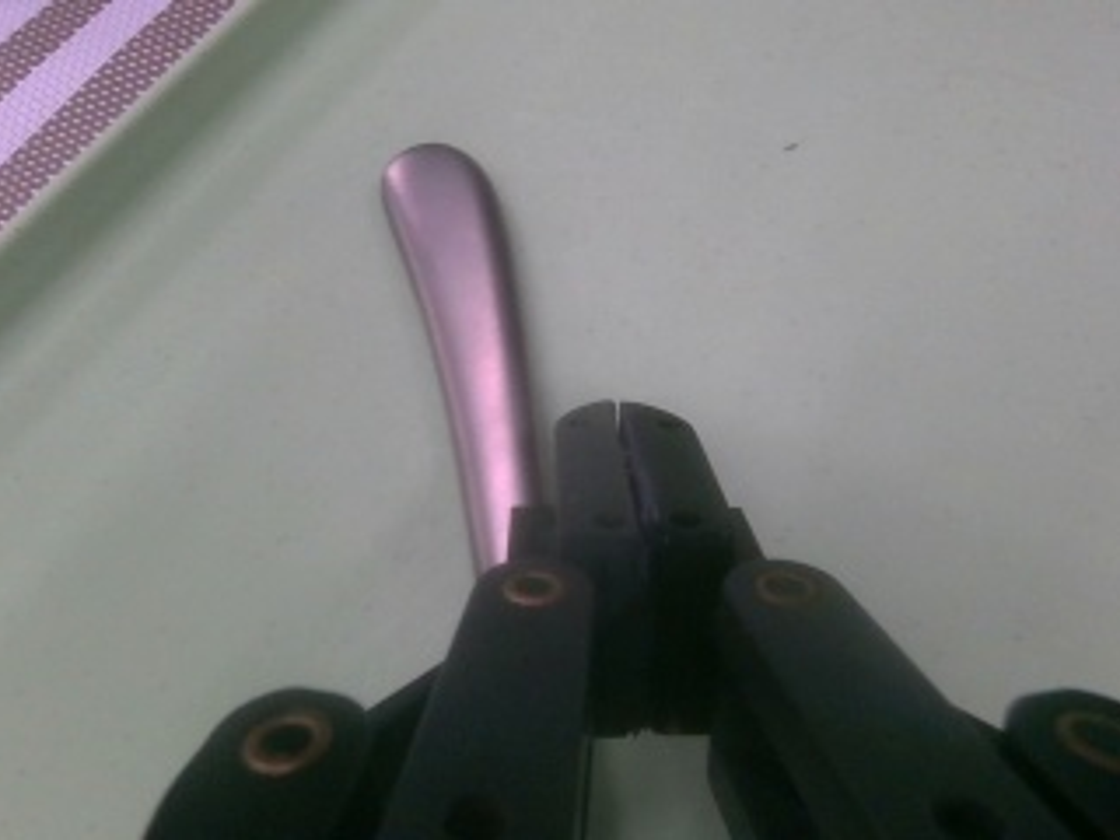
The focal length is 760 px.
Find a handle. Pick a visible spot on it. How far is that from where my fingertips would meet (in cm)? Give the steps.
Where the fingertips would meet: pixel (607, 470), depth ≈ 11.4 cm
Handle: pixel (456, 299), depth ≈ 12.5 cm
Forward = object depth - fingertip depth = 12.5 - 11.4 = 1.1 cm
Right of the fingertips ≈ -2.4 cm
Down from the fingertips ≈ -2.7 cm
Straight-line distance = sqrt(forward^2 + right^2 + down^2) = sqrt(1.1^2 + (-2.4)^2 + (-2.7)^2) = 3.8 cm
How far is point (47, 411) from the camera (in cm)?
12.4
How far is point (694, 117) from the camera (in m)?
0.138
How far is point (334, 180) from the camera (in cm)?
13.5
